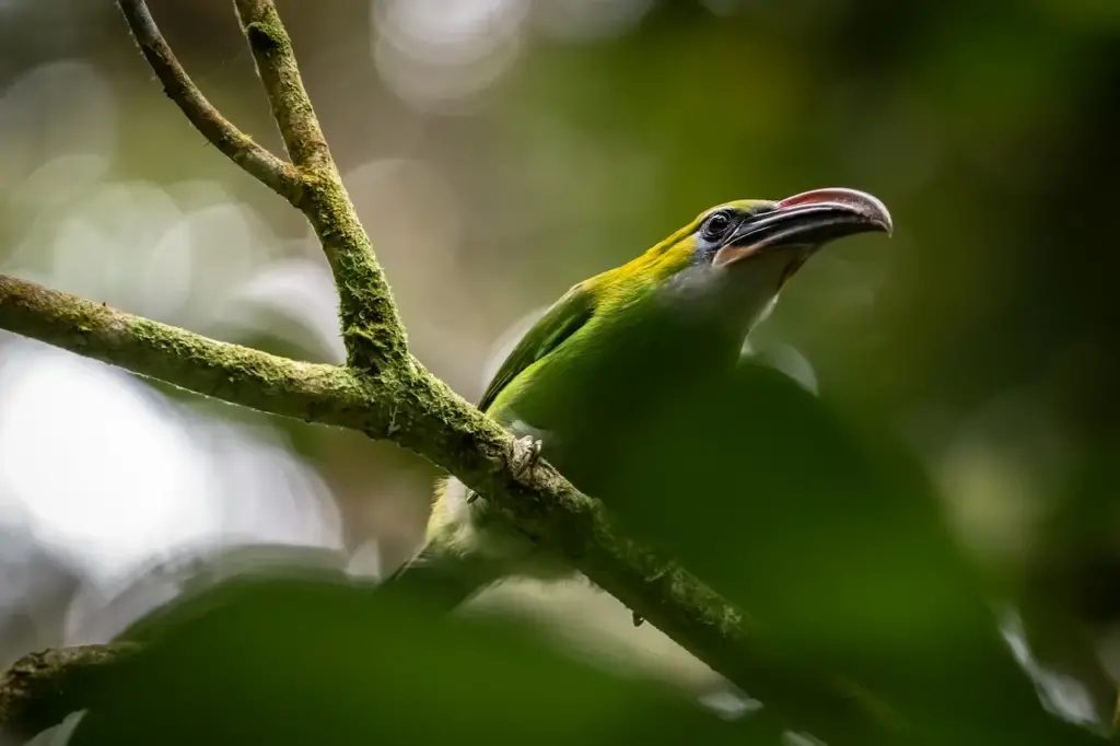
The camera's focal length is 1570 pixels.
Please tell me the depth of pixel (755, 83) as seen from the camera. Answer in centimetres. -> About 61.6 cm
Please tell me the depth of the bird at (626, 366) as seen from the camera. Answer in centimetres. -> About 62.7 cm
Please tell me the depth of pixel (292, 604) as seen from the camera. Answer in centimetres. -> About 28.4 cm
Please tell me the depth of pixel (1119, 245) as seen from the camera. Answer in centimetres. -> About 42.6 cm
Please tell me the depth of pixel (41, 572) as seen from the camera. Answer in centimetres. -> About 85.4 cm
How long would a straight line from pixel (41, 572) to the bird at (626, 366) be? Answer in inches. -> About 15.7 in
